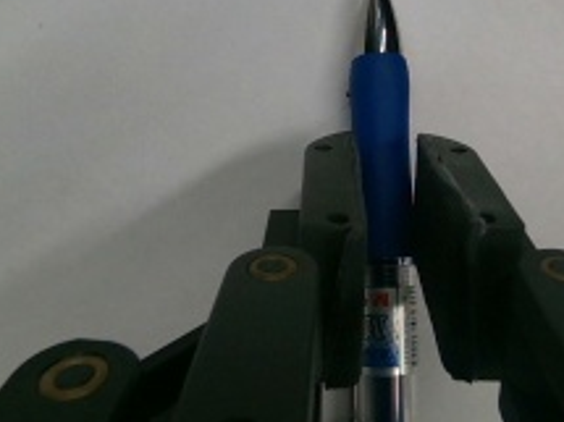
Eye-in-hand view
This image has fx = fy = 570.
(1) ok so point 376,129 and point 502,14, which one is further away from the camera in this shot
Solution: Point 502,14
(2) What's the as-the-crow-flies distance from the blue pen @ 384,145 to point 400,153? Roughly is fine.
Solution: 3 mm
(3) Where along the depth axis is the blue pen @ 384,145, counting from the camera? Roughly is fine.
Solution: 93 mm
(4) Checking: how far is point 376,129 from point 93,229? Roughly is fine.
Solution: 50 mm
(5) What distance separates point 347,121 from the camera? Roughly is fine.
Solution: 105 mm
